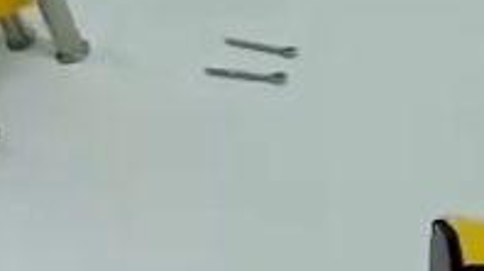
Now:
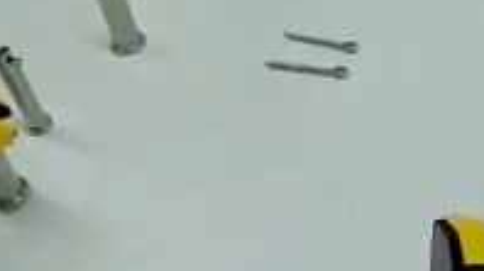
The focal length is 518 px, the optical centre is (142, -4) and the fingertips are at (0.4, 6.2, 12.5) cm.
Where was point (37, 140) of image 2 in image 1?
out of view
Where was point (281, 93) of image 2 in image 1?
[223, 100]
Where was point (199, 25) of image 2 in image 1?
[144, 29]
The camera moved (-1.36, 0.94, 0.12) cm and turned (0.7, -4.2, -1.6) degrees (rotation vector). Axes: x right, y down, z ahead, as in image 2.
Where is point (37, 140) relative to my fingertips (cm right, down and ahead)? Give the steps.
In image 1: out of view, so can't triangulate
Depth by eye ≈ 31.8 cm
Right of the camera ≈ -6.7 cm
Down from the camera ≈ 9.2 cm
Offset = (right, down, depth) - fingertips = (-6.7, 9.2, 31.8) - (0.4, 6.2, 12.5) = (-7.1, 3.0, 19.3) cm
Is that point where the fingertips would close? no
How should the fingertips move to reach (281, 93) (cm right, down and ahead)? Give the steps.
In image 1: (223, 100)
Lens distortion: too large to triangulate
Depth by eye ≈ 29.3 cm
Right of the camera ≈ 8.2 cm
Down from the camera ≈ 5.7 cm
Offset = (right, down, depth) - fingertips = (8.2, 5.7, 29.3) - (0.4, 6.2, 12.5) = (7.8, -0.5, 16.8) cm
Is that point where the fingertips would close? no
